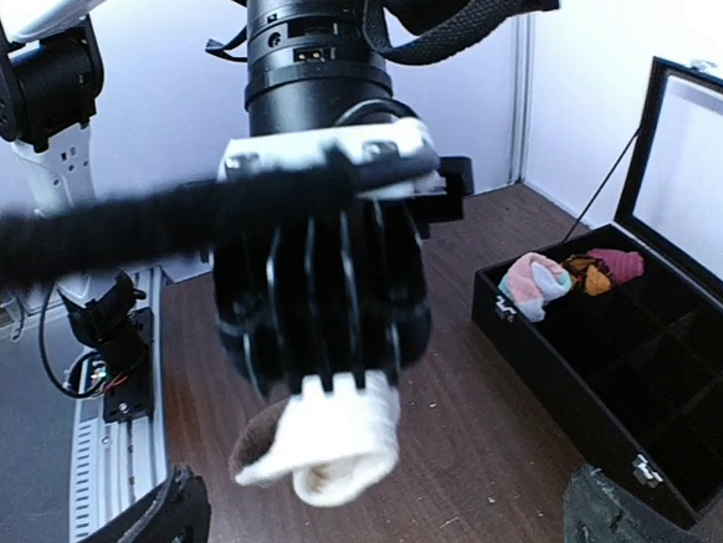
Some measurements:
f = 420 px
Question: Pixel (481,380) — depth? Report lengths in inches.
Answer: 17.4 in

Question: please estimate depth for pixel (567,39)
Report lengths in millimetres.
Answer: 588 mm

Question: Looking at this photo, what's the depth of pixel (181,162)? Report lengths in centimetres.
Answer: 60.3 cm

